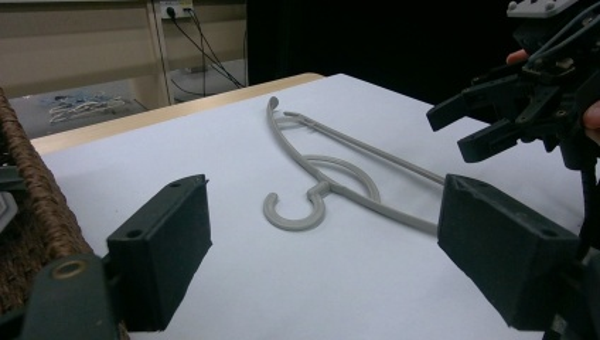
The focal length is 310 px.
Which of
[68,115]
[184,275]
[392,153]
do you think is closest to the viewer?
[184,275]

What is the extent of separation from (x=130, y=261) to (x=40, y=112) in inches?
87.61

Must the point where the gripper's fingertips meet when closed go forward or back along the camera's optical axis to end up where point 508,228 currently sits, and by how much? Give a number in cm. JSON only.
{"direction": "back", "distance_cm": 4.2}

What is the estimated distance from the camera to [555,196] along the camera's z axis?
0.374 m

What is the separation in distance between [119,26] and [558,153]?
1.599 m

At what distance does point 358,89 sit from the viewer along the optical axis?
2.077 feet

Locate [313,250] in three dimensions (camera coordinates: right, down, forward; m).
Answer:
(0.014, 0.074, 0.279)

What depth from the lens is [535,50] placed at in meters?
0.259

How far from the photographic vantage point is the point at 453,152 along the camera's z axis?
0.446 m

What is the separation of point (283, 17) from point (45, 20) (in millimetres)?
938

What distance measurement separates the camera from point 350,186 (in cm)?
36.1

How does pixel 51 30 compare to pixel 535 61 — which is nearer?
pixel 535 61

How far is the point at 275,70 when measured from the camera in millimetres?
1528

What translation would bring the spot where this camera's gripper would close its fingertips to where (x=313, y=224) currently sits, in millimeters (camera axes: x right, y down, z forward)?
(4, 47, 188)

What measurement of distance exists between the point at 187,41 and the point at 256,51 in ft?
1.295

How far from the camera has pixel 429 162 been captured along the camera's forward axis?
0.419 metres

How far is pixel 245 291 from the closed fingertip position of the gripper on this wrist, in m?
0.165

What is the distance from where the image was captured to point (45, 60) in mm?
1242

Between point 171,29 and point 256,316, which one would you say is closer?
point 256,316

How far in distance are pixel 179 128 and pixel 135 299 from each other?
0.417 meters

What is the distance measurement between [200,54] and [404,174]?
1.533 metres

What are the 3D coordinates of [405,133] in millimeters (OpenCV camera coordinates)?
(169, -56, 483)

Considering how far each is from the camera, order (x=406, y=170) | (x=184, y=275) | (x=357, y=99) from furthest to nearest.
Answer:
(x=357, y=99) → (x=406, y=170) → (x=184, y=275)

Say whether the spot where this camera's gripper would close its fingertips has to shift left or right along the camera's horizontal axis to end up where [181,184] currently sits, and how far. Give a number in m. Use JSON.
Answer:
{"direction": "left", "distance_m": 0.045}

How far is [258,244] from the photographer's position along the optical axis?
11.01 inches

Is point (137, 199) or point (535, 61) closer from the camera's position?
point (535, 61)

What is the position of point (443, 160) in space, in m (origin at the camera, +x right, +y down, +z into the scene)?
(0.202, -0.012, 0.424)
